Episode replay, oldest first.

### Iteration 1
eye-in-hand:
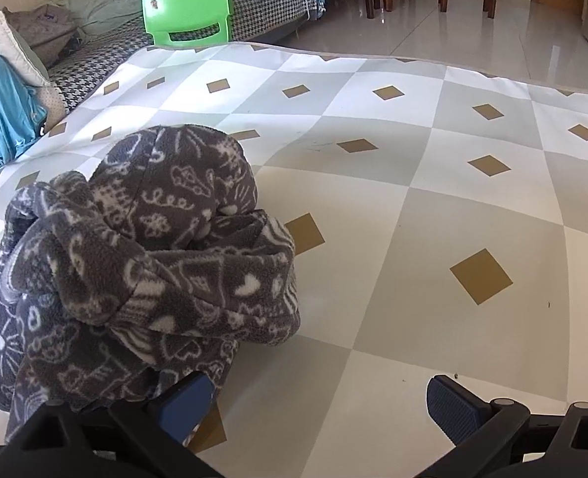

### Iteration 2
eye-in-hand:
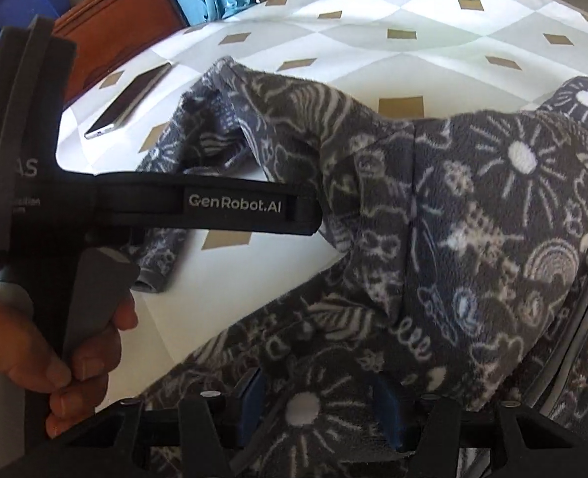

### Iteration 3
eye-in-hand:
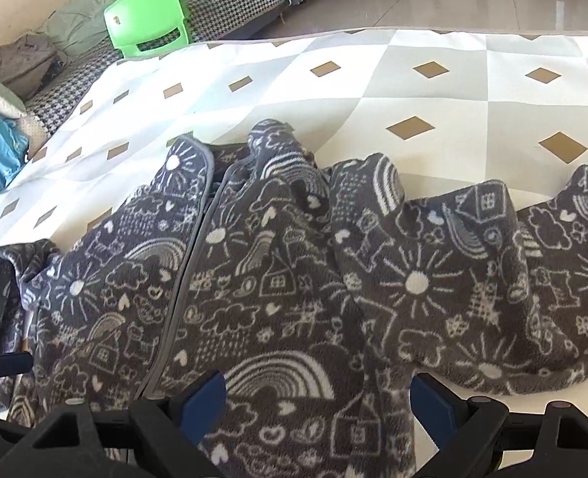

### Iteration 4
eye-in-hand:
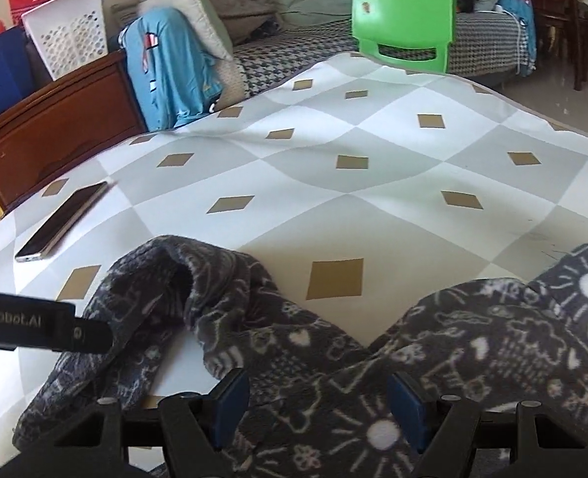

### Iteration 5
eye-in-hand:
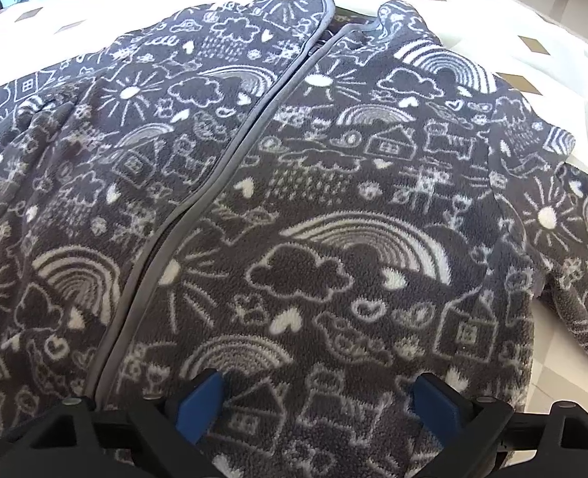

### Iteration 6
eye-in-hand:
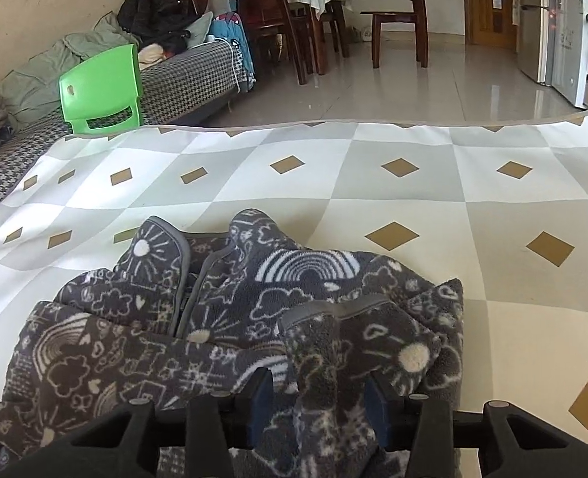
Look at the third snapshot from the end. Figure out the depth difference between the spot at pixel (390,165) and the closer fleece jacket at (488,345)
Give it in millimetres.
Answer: 317 mm.
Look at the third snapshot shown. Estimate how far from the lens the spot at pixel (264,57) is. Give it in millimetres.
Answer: 698 mm.
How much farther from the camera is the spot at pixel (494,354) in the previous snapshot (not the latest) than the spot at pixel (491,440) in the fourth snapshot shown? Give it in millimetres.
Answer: 71 mm.
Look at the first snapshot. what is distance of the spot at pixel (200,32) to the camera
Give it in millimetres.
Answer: 906 mm.
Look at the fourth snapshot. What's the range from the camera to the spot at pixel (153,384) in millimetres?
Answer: 241 mm.
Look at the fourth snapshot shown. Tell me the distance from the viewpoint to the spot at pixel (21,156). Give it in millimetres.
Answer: 750 mm.
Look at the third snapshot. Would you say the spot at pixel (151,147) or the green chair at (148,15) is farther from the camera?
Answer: The green chair at (148,15).
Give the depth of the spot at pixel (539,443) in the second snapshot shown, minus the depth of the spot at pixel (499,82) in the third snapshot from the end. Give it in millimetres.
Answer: -1299 mm.
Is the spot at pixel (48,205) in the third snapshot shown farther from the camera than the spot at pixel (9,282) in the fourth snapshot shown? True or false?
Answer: True.
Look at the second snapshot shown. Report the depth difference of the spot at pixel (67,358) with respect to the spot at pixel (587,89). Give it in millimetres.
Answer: -75 mm.
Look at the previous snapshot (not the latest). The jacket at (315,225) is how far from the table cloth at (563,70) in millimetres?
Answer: 454 mm.
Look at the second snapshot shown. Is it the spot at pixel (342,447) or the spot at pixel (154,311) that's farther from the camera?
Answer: The spot at pixel (154,311).
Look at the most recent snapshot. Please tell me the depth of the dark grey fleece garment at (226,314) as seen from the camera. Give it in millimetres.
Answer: 276 mm.
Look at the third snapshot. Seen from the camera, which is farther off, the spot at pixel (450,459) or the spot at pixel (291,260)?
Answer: The spot at pixel (291,260).
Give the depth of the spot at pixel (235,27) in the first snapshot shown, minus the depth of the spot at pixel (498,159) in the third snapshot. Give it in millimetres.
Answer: 951 mm.
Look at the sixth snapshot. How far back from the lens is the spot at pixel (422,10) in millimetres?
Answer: 2073 mm.
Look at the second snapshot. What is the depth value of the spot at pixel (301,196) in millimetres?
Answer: 133 mm.
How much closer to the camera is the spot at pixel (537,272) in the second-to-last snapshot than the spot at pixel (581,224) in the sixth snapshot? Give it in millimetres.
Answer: 168 mm.
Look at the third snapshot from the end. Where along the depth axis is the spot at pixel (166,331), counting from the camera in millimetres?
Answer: 265 mm.
